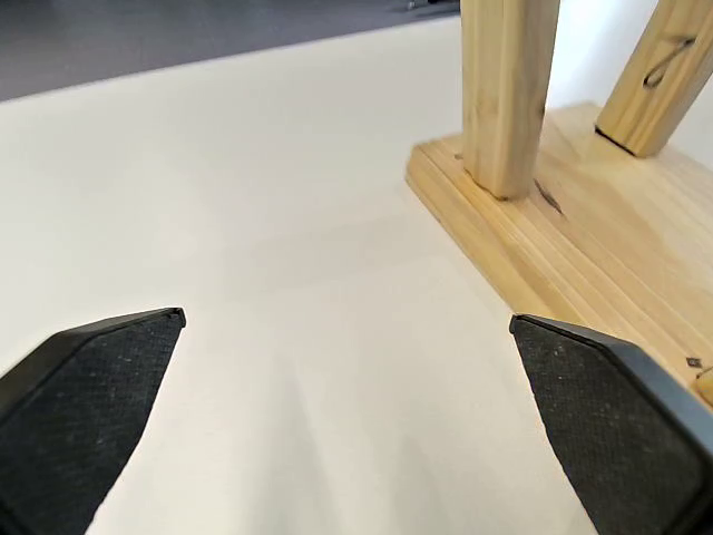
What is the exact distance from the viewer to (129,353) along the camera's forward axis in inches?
2.98

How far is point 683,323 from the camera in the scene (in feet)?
0.43

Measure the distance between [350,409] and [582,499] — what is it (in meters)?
0.08

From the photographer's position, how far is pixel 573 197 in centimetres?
17.8

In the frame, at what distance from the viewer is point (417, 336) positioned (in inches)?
6.04

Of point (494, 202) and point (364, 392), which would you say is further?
point (494, 202)

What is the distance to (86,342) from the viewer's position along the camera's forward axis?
2.51 inches

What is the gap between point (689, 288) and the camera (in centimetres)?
14.2

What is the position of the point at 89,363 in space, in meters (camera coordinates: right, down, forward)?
(-0.050, 0.014, 0.064)

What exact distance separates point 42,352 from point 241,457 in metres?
0.08

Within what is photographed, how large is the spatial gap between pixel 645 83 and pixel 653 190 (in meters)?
0.06

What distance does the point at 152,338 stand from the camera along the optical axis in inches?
3.33

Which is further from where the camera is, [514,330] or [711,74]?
[711,74]

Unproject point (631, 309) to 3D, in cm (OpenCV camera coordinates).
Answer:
(11.2, 0.7, 13.9)

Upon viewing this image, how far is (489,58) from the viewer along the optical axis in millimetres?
136

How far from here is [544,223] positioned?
168 mm

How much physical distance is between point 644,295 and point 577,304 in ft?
0.09

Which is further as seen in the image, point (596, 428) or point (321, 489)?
point (321, 489)

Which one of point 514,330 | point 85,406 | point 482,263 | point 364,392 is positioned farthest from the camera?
point 482,263

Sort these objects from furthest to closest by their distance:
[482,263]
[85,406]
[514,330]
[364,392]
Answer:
[482,263] > [364,392] > [514,330] > [85,406]

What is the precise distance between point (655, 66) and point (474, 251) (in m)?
0.13

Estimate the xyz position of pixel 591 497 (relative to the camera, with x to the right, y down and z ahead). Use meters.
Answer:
(0.045, 0.039, 0.065)

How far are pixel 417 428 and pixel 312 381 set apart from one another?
0.05 meters
